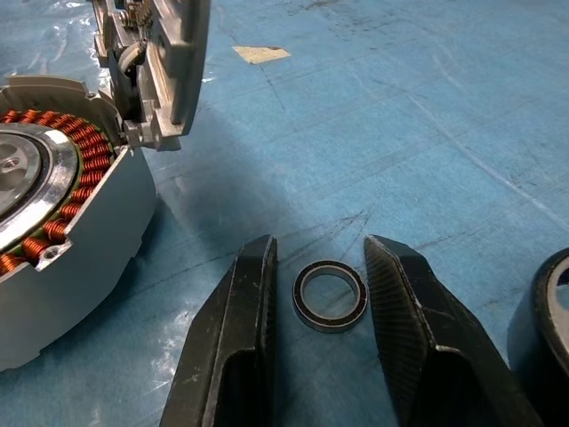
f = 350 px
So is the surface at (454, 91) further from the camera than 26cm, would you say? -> Nope
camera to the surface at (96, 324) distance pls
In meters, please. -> 0.096m
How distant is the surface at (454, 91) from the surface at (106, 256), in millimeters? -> 170mm
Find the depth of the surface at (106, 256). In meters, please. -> 0.085m
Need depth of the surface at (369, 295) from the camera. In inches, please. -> 3.9in
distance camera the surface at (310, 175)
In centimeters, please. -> 13.3cm
